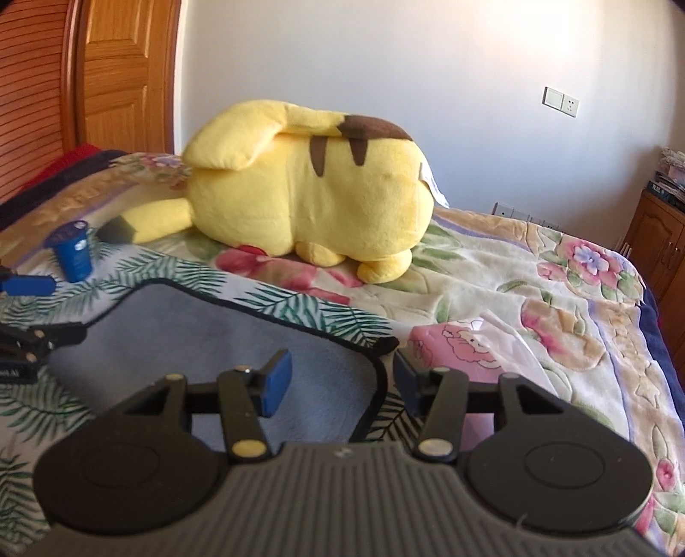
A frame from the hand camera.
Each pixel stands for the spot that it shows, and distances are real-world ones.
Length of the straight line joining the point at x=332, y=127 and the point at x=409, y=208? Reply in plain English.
The point at x=332, y=127 and the point at x=409, y=208 are 0.153 meters apart.
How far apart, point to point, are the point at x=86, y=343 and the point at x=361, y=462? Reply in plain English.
Between the point at x=86, y=343 and the point at x=361, y=462, the distance is 0.304 meters.
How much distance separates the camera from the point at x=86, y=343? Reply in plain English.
The distance between the lens and the point at x=86, y=343 is 0.224 meters.
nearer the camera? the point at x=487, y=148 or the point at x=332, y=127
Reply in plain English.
Of the point at x=487, y=148 and the point at x=332, y=127, the camera is closer to the point at x=332, y=127.
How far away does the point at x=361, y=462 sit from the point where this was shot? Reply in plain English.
The camera's distance to the point at x=361, y=462 comes out to 0.053 meters.
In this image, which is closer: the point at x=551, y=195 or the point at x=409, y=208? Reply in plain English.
Looking at the point at x=551, y=195 and the point at x=409, y=208, the camera sits closer to the point at x=409, y=208.
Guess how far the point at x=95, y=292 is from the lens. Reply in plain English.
The point at x=95, y=292 has a depth from the camera of 0.304 meters.
